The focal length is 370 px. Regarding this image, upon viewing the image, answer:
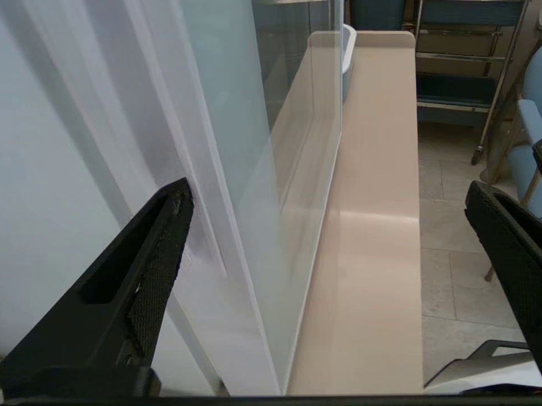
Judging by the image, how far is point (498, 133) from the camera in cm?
208.1

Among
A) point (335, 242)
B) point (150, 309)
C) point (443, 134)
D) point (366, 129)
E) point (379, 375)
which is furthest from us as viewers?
point (443, 134)

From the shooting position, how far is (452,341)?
4.197ft

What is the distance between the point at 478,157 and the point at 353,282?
210.8 cm

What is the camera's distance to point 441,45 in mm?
2300

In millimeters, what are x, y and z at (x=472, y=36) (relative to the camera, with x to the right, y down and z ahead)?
(1251, -1037, 2180)

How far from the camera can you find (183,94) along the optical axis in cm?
10.5

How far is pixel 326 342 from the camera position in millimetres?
313

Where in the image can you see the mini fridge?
[23, 168]

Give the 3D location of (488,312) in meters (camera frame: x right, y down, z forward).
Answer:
(0.850, 0.427, 1.356)

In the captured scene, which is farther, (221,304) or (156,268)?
(221,304)

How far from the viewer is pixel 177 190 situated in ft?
0.365

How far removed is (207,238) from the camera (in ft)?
0.461

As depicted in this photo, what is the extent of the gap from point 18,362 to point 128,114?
0.073 m

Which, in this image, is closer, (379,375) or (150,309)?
(150,309)

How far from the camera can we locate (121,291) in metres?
0.078

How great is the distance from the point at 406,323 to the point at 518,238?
26.0 centimetres

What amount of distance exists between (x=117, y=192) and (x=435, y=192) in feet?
6.601
